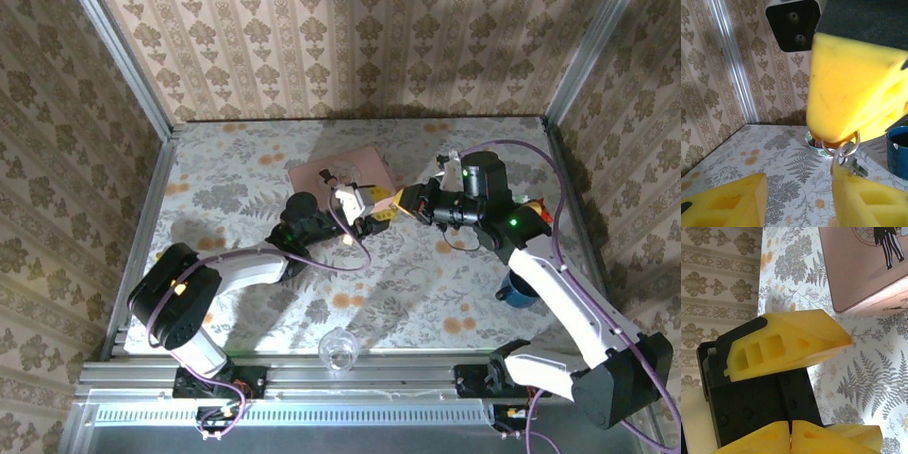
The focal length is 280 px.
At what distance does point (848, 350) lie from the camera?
1.497 ft

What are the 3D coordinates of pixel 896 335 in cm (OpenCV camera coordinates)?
(13.9, -0.6, 38.0)

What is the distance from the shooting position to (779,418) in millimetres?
171

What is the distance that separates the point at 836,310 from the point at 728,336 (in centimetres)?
23.2

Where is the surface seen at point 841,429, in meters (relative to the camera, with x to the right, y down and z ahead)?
(0.024, 0.046, 0.143)

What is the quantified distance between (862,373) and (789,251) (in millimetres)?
344

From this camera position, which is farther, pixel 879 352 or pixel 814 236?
pixel 814 236

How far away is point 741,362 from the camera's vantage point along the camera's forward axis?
5.53 inches

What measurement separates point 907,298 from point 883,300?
1.27 inches

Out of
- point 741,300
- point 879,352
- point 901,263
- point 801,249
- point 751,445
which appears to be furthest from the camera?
point 741,300

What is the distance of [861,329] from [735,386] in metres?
0.310

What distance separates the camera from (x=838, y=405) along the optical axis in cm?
47.3

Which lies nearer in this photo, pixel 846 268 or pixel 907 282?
pixel 907 282

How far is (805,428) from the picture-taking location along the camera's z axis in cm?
8.4

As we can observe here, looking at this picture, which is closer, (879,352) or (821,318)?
(821,318)

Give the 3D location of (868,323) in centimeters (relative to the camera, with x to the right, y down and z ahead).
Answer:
(11.2, -2.7, 42.3)

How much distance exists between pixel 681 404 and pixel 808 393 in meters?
0.104

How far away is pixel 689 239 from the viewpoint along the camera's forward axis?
726 mm

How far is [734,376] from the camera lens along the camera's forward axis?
14.0cm

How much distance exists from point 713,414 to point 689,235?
70.5cm

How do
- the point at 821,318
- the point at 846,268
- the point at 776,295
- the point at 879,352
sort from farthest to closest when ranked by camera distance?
the point at 776,295, the point at 879,352, the point at 846,268, the point at 821,318

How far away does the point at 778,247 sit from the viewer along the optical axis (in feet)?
2.207

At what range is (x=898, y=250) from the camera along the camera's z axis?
28.0 cm
